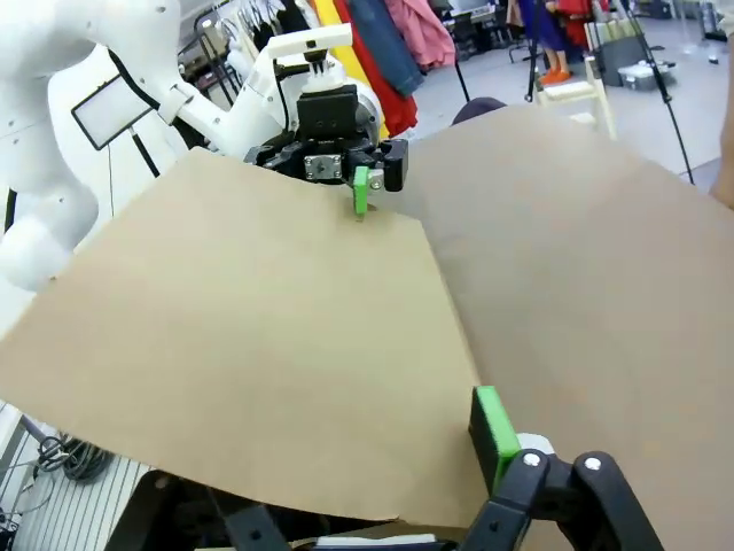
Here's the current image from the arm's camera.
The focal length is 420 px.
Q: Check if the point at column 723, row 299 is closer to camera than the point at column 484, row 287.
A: yes
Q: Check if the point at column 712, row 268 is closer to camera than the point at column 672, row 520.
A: no
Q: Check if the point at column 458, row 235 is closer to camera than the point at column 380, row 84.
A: yes
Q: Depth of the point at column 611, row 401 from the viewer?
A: I'd estimate 22.2 cm.
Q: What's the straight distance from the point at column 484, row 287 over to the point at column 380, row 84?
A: Best guess: 141.7 cm.
